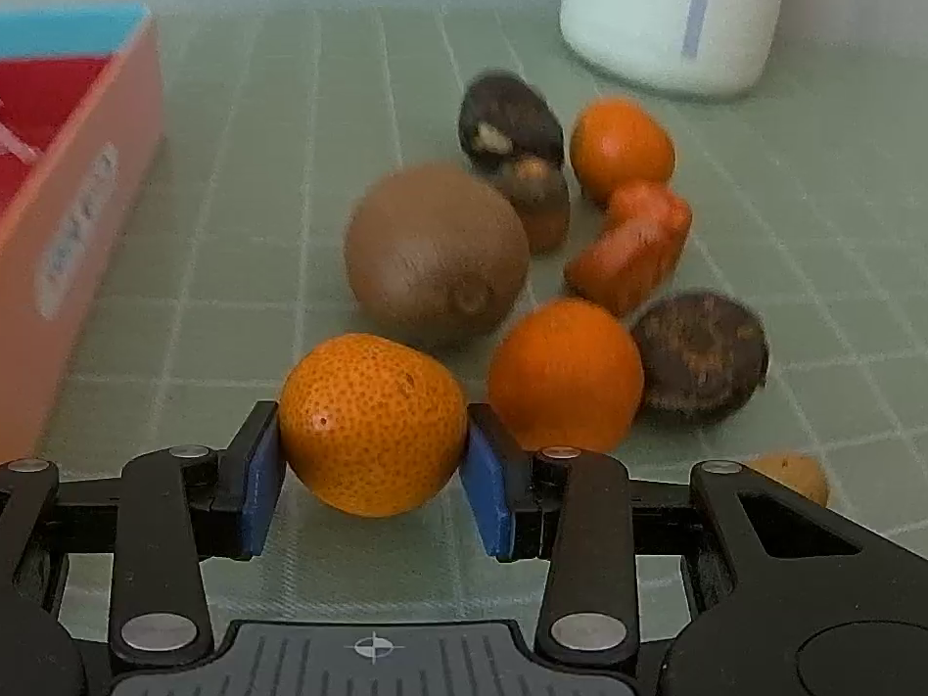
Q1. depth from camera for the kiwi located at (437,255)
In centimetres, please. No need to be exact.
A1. 19 centimeters

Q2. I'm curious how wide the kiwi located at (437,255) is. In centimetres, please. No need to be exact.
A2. 5 centimeters

